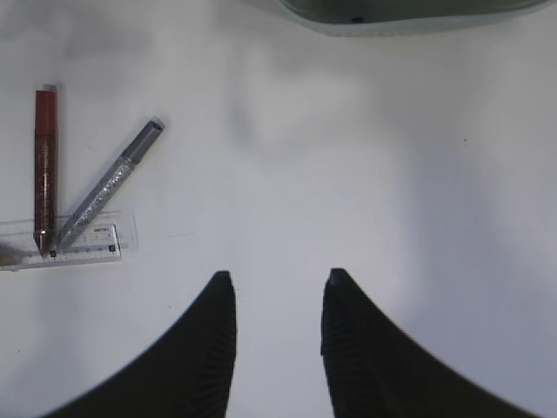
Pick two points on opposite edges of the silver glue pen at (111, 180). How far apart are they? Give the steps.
Physical size ≈ 12.8 cm
Endpoints: (57, 248), (158, 123)
Size in the image = √((158 - 57)² + (248 - 123)²) = 161 px
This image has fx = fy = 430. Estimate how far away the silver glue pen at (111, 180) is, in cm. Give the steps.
Distance from the camera = focal length × physical size / size in the image = 430 × 12.8 / 161 = 34.2 cm
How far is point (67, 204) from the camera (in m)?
0.342
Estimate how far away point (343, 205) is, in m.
0.305
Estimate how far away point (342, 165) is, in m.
0.300
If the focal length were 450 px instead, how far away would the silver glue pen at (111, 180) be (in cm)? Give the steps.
Distance from the camera = focal length × physical size / size in the image = 450 × 12.8 / 161 = 35.8 cm
